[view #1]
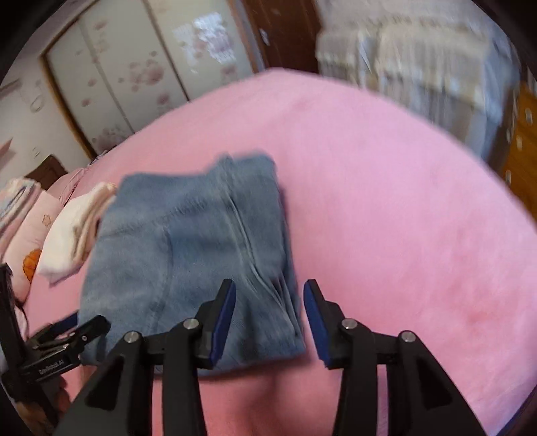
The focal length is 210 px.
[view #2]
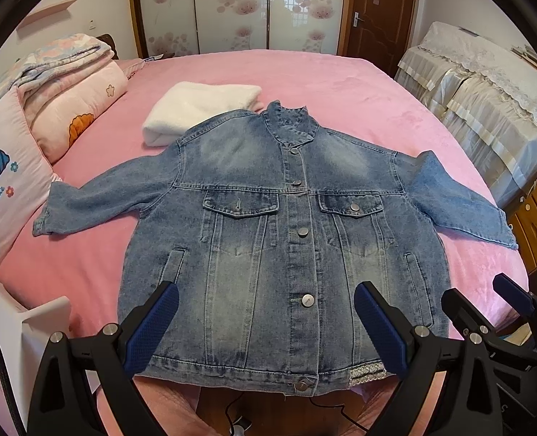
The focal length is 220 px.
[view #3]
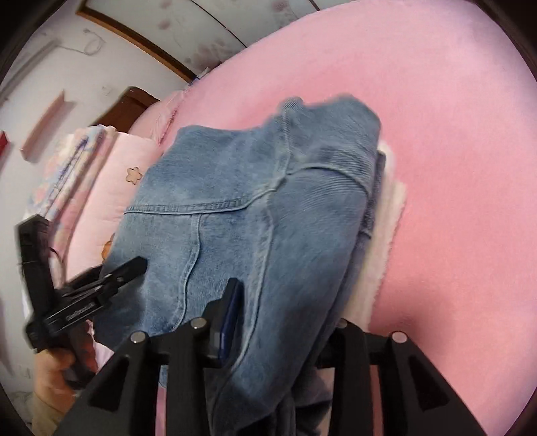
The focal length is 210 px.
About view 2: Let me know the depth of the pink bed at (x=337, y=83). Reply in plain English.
Somewhere near 30.7 in.

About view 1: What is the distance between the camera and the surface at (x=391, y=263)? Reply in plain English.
I'd estimate 6.2 in.

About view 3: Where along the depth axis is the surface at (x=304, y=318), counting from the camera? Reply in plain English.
2.7 in.

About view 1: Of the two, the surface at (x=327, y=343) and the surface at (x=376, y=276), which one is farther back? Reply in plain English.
The surface at (x=376, y=276), I'd say.

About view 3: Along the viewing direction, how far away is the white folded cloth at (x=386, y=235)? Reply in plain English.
I'd say 5.5 in.

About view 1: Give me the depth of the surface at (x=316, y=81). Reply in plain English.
The surface at (x=316, y=81) sits about 22.4 in away.

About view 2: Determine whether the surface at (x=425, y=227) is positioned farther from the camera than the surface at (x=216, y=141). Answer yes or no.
No

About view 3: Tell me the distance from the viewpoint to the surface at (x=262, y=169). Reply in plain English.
4.8 in from the camera.

